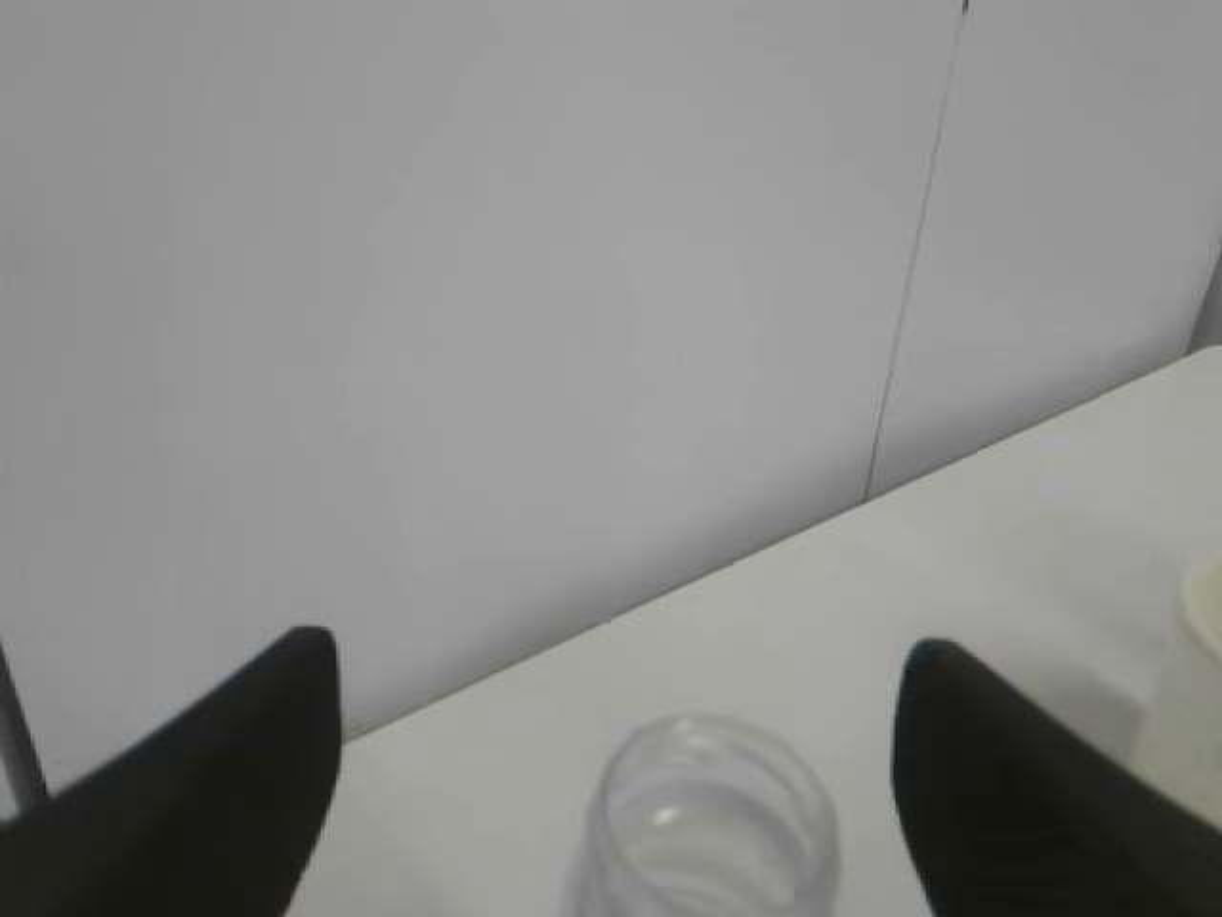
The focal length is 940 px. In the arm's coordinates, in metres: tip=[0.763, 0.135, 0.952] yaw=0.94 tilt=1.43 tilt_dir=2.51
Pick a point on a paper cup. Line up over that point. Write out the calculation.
Paper cup: at (1177, 755)
Going straight down, the gripper lands: below the picture
Gap right in the picture ≈ 0.188 m
Gap up in the picture ≈ 0.136 m
Picture right, in the arm's axes = (cos(yaw), sin(yaw)) = (cos(0.94), sin(0.94)) = (0.590, 0.808)
Picture up, in the arm's axes = (-sin(yaw), cos(yaw)) = (-0.808, 0.590)
Move = gap right · picture right + gap up · picture up = 0.188 · (0.590, 0.808) + 0.136 · (-0.808, 0.590) = (0.001, 0.232) m
New position = tip + move = (0.763, 0.135) + (0.001, 0.232) = (0.764, 0.367) m
Length of the move = √(0.001² + 0.232²) = 0.232 m
Lined up to begin with (within 0.02 m)? 0.232 ≥ 0.02, so no
